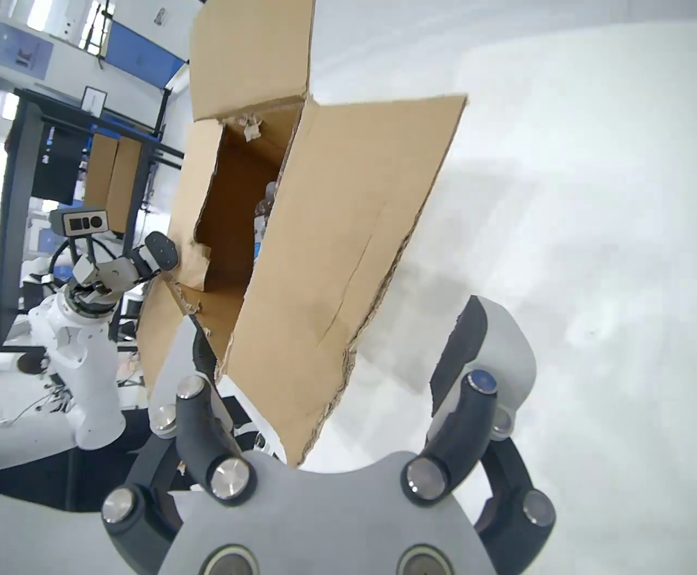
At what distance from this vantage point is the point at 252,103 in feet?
0.759

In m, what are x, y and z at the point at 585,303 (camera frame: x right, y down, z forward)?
(0.182, 0.012, 0.188)

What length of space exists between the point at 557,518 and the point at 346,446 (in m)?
0.218

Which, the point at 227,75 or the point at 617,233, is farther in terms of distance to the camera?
the point at 227,75

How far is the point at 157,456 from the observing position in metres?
0.071

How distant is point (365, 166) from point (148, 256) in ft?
1.258

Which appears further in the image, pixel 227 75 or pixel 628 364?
pixel 227 75

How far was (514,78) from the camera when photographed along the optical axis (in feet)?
0.771

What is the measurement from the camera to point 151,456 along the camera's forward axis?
71mm

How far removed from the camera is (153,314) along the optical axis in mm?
375

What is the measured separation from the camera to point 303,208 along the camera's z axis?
0.592ft

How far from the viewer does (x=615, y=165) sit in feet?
0.594

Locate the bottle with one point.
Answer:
(264, 217)

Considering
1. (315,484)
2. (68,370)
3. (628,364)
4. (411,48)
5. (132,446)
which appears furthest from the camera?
(132,446)

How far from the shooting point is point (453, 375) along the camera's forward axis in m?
0.081

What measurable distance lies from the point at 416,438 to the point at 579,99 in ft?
1.129

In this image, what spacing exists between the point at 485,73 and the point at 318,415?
35.4cm

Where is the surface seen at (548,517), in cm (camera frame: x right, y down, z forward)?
(5.2, 5.8, 6.1)
